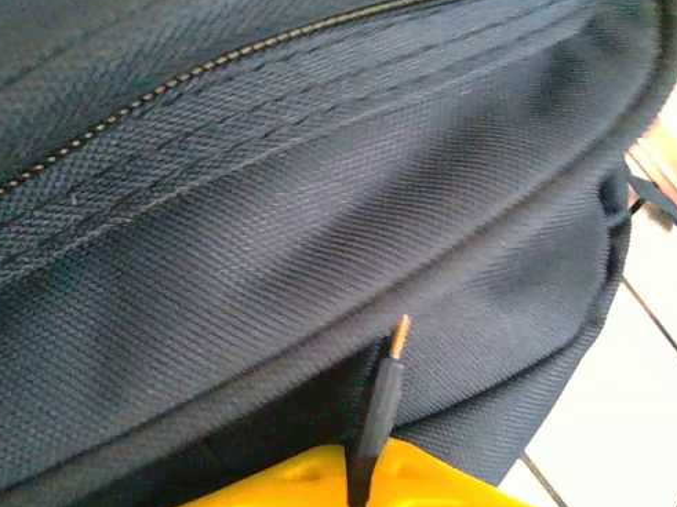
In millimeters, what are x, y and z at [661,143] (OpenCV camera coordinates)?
(171, -58, 285)

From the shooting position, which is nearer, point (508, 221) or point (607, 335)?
point (508, 221)

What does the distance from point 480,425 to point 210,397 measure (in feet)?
0.175

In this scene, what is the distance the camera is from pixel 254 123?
2.95 inches

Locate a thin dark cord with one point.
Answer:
[381, 401]

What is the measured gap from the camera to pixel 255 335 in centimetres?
7.4

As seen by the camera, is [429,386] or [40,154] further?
[429,386]

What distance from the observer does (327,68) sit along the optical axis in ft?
0.257

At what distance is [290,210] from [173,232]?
0.053ft

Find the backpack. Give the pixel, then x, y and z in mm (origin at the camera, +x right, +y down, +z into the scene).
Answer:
(257, 215), at (-11, -5, 76)

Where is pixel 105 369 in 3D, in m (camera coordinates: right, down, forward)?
(-0.030, 0.015, 0.069)

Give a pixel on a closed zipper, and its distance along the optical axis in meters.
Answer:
(257, 50), 0.074 meters

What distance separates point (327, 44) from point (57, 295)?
5.0 cm

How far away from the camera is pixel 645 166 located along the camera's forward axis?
0.275 m

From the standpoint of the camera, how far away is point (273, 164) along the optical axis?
77mm

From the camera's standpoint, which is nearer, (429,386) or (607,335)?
(429,386)

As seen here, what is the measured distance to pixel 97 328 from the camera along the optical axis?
0.230 feet

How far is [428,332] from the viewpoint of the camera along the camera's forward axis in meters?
0.094

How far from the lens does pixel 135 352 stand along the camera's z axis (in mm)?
70
